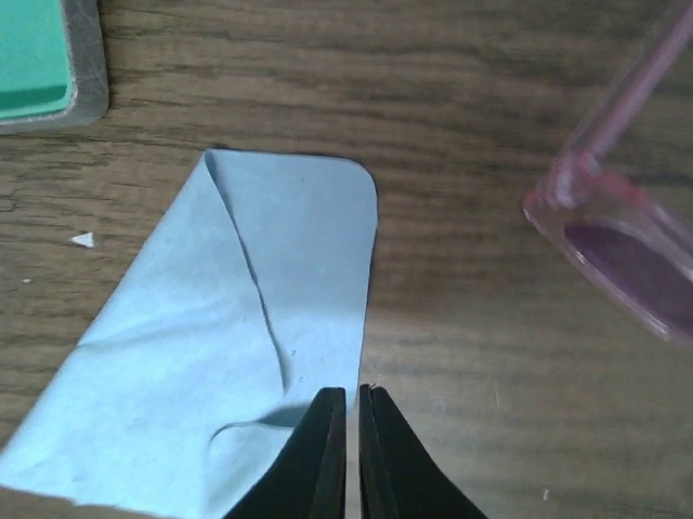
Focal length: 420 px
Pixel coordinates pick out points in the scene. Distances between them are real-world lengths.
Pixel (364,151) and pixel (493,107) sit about 1.5 inches from each other.
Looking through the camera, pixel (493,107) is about 4.7 inches away.
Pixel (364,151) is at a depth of 4.9 inches.
